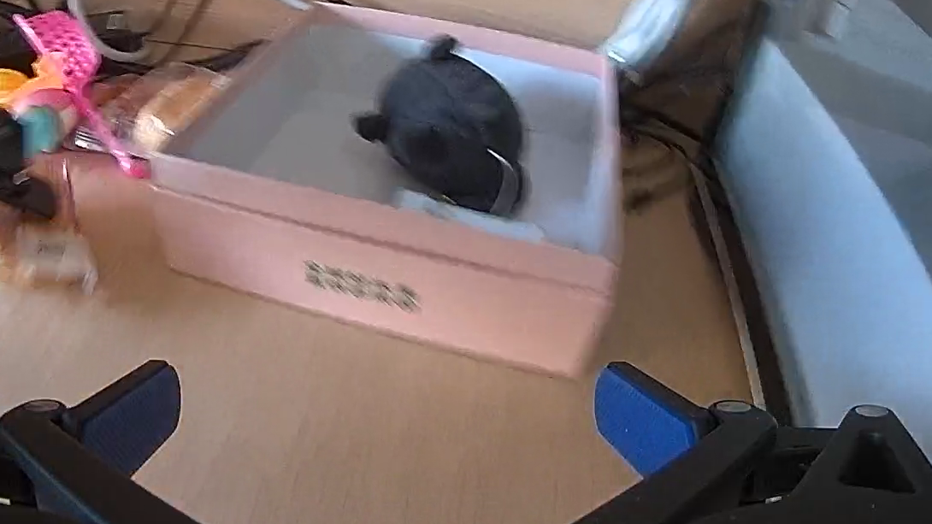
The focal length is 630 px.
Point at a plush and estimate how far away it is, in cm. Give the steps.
Position in the image: (445, 125)
Edge pixels: (392, 74), (522, 188)
Size in the image = sqrt((522 - 392)^2 + (188 - 74)^2) = 173 px
Actual size: about 9.2 cm
Depth = focal length * actual size / size in the image = 630 * 9.2 / 173 = 33.5 cm
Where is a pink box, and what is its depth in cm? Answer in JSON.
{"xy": [377, 270], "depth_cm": 24.8}
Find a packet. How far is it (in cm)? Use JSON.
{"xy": [34, 254], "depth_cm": 25.1}
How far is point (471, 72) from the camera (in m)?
0.316
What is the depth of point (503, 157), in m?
0.316
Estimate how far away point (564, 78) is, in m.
0.367
